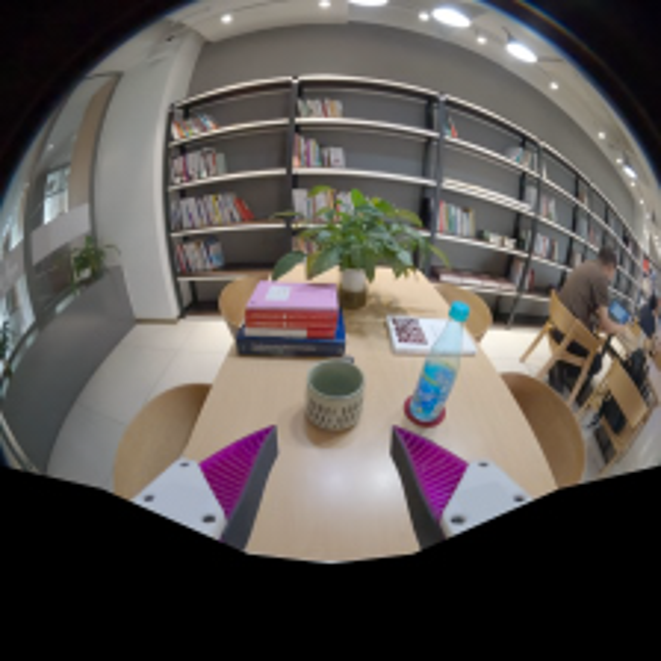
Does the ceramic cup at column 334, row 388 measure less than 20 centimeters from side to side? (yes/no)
Yes
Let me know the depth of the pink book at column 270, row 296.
59.7 centimeters
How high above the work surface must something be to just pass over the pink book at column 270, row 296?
12.1 centimeters
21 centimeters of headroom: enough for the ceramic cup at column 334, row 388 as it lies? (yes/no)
Yes
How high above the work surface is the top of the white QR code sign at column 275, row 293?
12.1 centimeters
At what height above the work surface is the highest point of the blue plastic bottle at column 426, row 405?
22.2 centimeters
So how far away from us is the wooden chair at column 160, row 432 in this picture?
45.7 centimeters
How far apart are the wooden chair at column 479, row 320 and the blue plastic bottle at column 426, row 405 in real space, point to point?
70.0 centimeters
